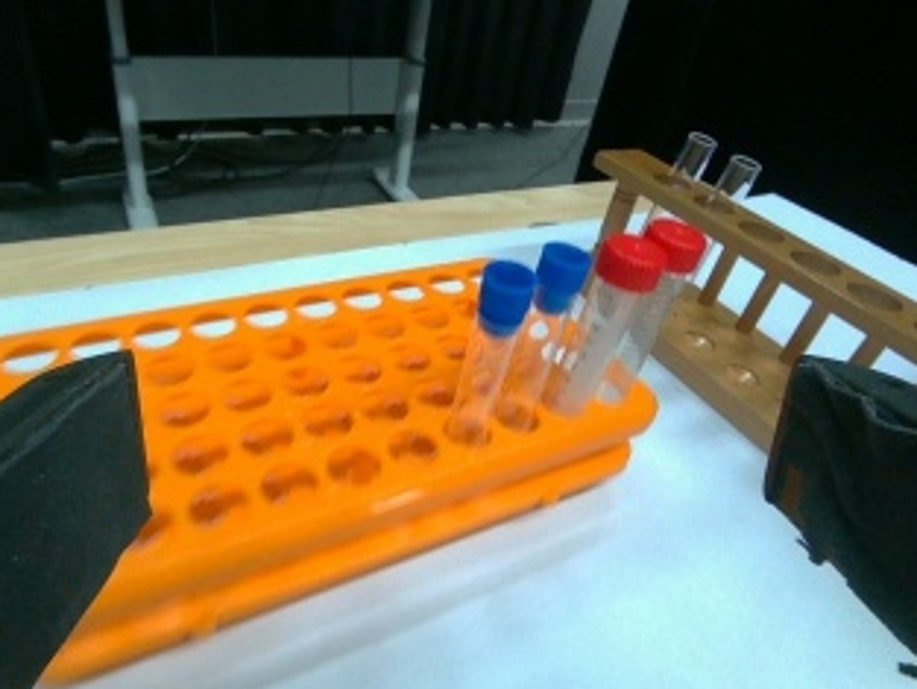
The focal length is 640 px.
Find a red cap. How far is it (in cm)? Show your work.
Position in the image: (631, 265)
Edges: (600, 250), (660, 274)
Span in pixels = √((660 − 600)² + (274 − 250)²) = 65 px
Physical span ≈ 2.0 cm
Depth = focal length × physical span ÷ span in pixels = 640 × 2.0 ÷ 65 = 19.7 cm
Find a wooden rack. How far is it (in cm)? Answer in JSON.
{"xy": [713, 347], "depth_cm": 35.6}
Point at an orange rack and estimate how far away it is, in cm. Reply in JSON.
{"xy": [314, 482], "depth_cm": 20.5}
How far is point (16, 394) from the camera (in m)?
0.07
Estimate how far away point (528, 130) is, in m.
2.63
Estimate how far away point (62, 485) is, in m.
0.07
